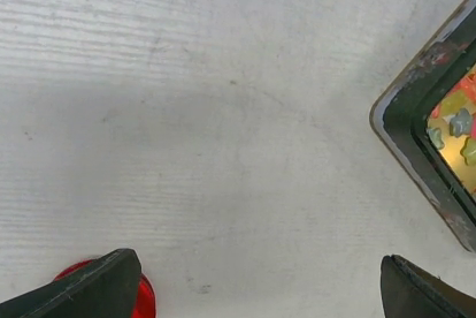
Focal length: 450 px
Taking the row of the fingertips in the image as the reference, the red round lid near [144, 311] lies below it.
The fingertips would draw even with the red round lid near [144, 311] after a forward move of 0.04m.
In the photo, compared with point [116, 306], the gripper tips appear higher.
